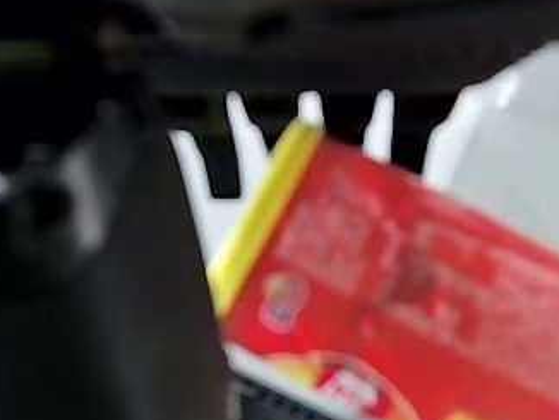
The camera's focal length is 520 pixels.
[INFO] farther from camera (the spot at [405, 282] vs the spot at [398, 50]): The spot at [405, 282]
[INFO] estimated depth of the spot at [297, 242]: 13 cm
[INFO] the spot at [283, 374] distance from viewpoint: 13 cm
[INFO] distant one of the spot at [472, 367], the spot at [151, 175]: The spot at [472, 367]
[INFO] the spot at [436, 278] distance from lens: 13 cm
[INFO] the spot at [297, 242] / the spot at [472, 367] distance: 5 cm
